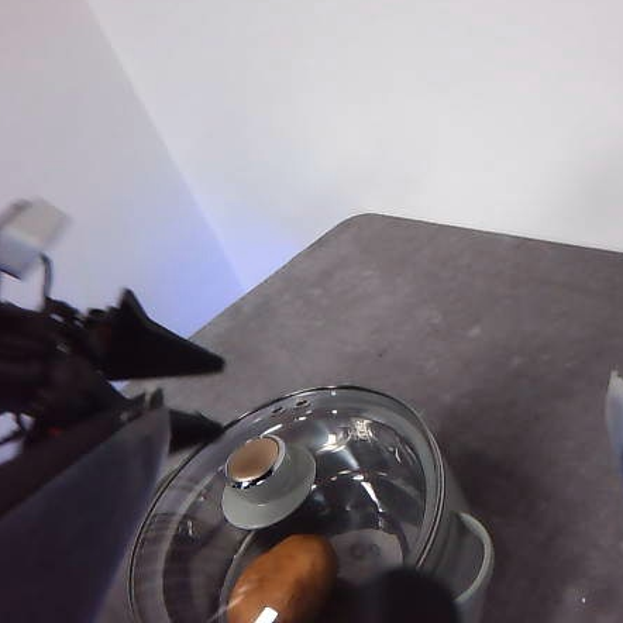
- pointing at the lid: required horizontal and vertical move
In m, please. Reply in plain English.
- Getting the TCP in line with the lid takes 0.045 metres left and 0.276 metres down.
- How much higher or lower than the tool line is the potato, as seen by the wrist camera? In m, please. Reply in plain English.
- To bring the jaws onto the potato vertically in the wrist view, the gripper should travel 0.291 metres down.
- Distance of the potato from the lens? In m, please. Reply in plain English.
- The distance from the camera to the potato is 0.456 metres.
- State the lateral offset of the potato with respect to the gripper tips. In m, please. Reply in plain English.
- The side-to-side move that centers the gripper on the potato is 0.073 metres left.
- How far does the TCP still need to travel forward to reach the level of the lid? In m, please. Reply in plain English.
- To be level with the lid, the gripper must still advance 0.343 metres.
